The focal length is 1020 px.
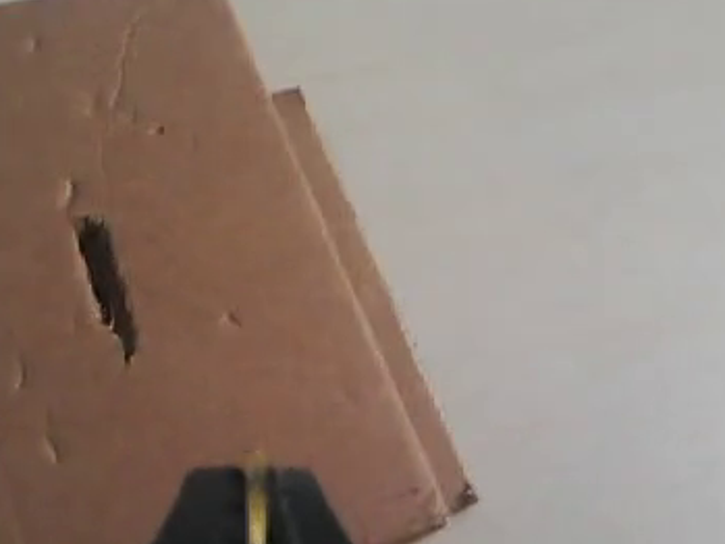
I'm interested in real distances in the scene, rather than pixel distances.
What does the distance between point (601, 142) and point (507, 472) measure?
162 mm

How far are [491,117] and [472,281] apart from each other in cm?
8.3

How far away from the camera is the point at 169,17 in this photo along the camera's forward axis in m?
0.32

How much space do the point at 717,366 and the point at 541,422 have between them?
8.3 cm

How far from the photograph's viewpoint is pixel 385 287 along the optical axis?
1.339 feet

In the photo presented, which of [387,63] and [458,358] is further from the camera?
[387,63]

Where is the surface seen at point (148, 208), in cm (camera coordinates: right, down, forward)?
(-6.2, -1.9, 29.4)

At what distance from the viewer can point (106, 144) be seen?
30.0 centimetres

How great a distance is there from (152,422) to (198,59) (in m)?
0.12

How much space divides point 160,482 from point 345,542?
0.18 m

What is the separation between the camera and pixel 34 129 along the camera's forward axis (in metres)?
0.30

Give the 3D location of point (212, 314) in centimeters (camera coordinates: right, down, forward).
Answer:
(-4.2, 1.2, 28.5)

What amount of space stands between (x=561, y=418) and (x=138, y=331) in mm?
199

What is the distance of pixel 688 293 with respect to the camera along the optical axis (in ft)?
1.48

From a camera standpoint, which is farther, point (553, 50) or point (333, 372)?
point (553, 50)

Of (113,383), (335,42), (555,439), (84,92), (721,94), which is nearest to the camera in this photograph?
(113,383)

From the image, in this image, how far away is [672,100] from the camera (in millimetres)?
493

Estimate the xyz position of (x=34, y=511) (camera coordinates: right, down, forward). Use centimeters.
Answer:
(-8.3, 6.1, 25.1)

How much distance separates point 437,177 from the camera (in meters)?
0.45

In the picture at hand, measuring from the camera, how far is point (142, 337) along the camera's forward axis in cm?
27.7

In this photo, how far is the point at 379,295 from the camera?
1.330 ft

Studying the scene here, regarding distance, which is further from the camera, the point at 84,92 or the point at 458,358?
the point at 458,358

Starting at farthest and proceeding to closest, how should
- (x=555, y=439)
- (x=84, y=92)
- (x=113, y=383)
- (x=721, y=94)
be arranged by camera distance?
1. (x=721, y=94)
2. (x=555, y=439)
3. (x=84, y=92)
4. (x=113, y=383)
